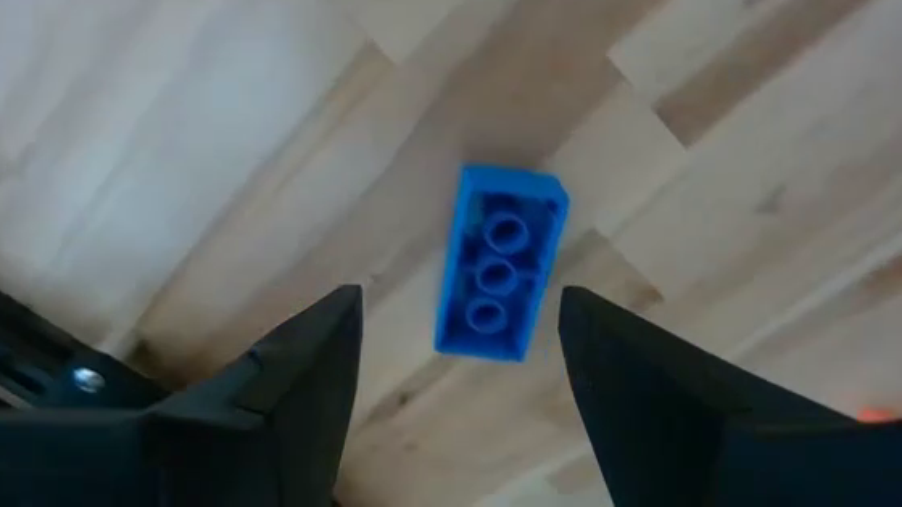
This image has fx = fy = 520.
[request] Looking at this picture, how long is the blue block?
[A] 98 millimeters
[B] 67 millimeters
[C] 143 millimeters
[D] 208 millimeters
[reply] B
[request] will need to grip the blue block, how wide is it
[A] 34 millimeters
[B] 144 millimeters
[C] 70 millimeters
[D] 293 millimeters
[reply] A
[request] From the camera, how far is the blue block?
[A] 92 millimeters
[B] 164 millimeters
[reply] B
